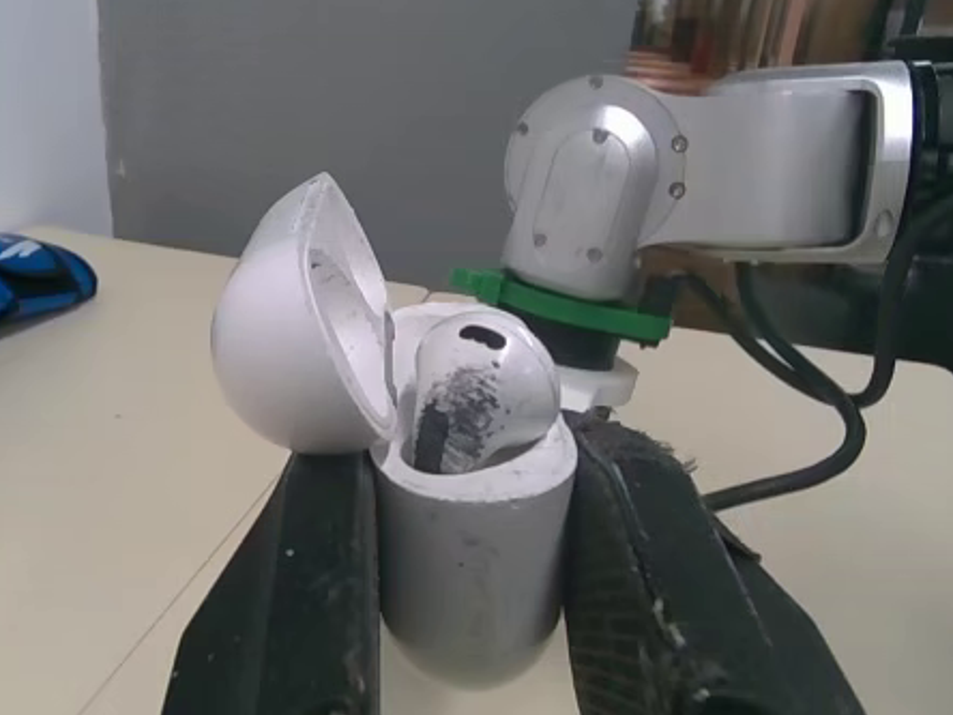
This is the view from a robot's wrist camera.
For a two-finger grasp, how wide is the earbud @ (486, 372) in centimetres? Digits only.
1.4
